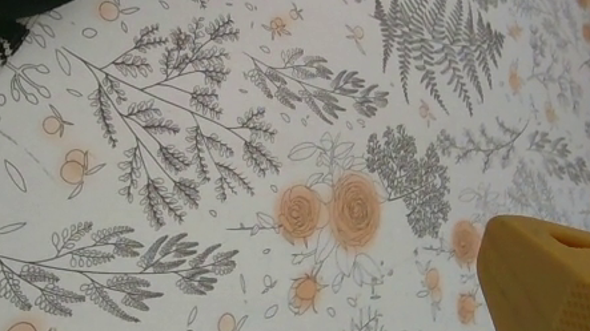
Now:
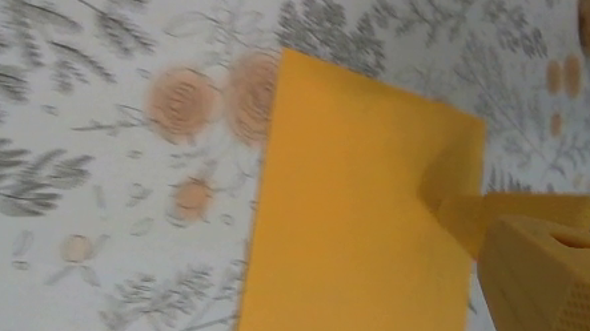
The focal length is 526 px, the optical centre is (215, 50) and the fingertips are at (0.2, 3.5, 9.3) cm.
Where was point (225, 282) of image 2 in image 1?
out of view
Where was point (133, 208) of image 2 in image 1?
[265, 294]
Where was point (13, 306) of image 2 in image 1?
out of view
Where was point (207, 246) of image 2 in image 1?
out of view
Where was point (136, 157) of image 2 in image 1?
[268, 254]
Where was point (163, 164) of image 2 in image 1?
[286, 260]
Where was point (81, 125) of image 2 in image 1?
[232, 226]
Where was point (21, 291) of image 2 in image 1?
out of view
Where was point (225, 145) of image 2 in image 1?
[329, 248]
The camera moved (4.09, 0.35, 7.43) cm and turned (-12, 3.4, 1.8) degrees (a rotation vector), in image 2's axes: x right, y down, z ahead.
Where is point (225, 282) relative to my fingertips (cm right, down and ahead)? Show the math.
Same point in image 1: out of view, so can't triangulate
Estimated depth ~ 21.7 cm
Right of the camera = (x - centre x) * depth / focal length = (225 - 215) * 21.7 / 526 = 0.4 cm
Down from the camera = (y - centre y) * depth / focal length = (282 - 50) * 21.7 / 526 = 9.6 cm
From the fingertips = (right, down, depth) - fingertips = (0.4, 9.6, 21.7) - (0.2, 3.5, 9.3) = (0.2, 6.1, 12.4) cm
Between the fingers? no
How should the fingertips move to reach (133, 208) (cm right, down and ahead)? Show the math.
Same point in image 1: (265, 294)
Lens distortion: small
Corrected for the turn = (265, 294) rotated by (12, -3.4, -1.8) degrees = (237, 169)
Disparity in x = 237 - 133 = 104 px
Pixels from centre = 237 - 215 = 22 px
Depth = (focal length * move right - pixels from centre * move ahead) / disparity = (526 * 4.09 - 22 * 7.43) / 104 = (2151.34 - 163.46) / 104 = 1987.88 / 104 = 19.1 cm
Right of the camera = (x - centre x) * depth / focal length = (133 - 215) * 19.1 / 526 = -3.0 cm
Down from the camera = (y - centre y) * depth / focal length = (208 - 50) * 19.1 / 526 = 5.7 cm
From the fingertips = (right, down, depth) - fingertips = (-3.0, 5.7, 19.1) - (0.2, 3.5, 9.3) = (-3.2, 2.2, 9.8) cm
Between the fingers? no
